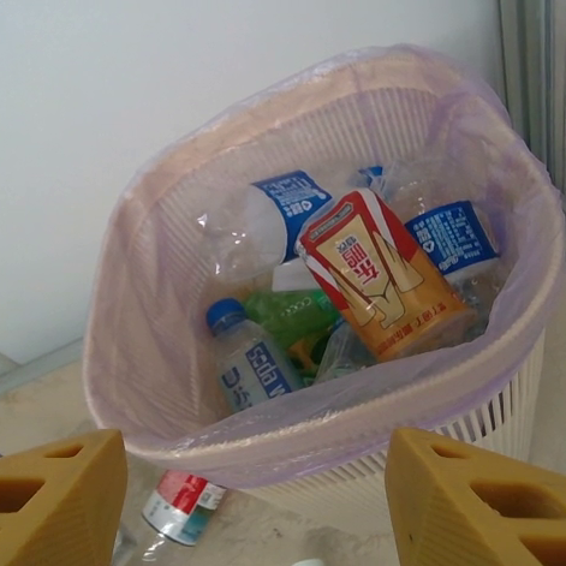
- Which sideways direction, left or right, would bring the gripper nearer to the orange-red pack as the camera sees it?
- Right.
- Turn the photo upside down with a half-turn. Is the bottle at <257, 373> then to the right or left of the orange-red pack?
- Right.
